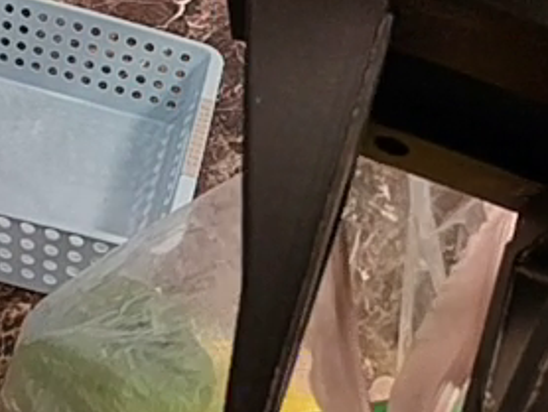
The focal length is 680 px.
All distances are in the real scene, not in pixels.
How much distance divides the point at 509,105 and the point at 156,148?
1.436ft

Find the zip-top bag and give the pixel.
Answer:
[101, 343]

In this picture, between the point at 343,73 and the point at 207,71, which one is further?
the point at 207,71

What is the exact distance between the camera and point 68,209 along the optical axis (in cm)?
47.4

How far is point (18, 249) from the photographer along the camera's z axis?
0.385 m

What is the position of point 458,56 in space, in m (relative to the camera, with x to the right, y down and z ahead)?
(0.028, -0.023, 0.100)

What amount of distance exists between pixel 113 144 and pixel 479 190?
1.409 ft

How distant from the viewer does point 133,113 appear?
55.4 centimetres

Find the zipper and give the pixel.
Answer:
(442,363)

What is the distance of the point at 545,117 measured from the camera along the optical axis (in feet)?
0.398

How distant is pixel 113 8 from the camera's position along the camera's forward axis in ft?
2.145

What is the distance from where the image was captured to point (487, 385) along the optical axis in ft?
0.360

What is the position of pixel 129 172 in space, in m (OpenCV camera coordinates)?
(-0.112, -0.026, 0.514)

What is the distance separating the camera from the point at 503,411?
90 millimetres

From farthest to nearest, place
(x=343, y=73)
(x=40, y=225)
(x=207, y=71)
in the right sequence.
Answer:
(x=207, y=71), (x=40, y=225), (x=343, y=73)

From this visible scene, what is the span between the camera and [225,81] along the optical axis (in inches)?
24.81

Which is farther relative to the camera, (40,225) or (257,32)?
(40,225)

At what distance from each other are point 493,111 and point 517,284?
34 mm

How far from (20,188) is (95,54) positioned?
12.3 cm
